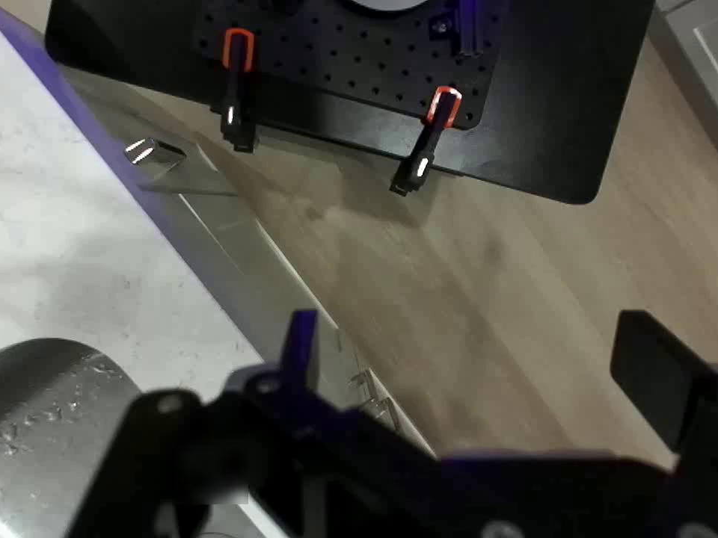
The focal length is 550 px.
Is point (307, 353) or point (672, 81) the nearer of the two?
point (307, 353)

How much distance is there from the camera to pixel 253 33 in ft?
1.855

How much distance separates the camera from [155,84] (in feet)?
1.906

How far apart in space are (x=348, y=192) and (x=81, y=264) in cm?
103.5

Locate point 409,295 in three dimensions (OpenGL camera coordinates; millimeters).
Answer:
(137, -72, -1494)

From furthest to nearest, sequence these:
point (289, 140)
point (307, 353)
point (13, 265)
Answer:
point (289, 140) → point (13, 265) → point (307, 353)

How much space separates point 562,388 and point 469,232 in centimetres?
52.7

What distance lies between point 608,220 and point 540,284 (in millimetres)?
255

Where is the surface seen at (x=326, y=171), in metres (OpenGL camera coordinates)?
(-0.085, 0.254, -1.432)

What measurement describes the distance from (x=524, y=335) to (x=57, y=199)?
1321mm

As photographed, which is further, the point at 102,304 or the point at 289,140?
the point at 289,140

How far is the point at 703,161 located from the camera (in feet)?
4.943

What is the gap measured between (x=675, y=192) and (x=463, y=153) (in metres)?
1.181

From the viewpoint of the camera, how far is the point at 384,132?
1.993ft

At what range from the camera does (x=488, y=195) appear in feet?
4.826

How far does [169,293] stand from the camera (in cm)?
45.5

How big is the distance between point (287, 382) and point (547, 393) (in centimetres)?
157.7

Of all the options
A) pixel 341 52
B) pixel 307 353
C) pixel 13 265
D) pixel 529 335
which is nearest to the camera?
pixel 307 353

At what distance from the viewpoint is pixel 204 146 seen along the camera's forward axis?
1.405 meters

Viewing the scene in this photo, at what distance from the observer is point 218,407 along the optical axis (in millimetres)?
116

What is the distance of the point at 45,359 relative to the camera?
2.017ft

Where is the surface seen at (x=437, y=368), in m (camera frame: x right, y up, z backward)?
(0.219, -0.278, -1.526)

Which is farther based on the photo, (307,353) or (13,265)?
(13,265)
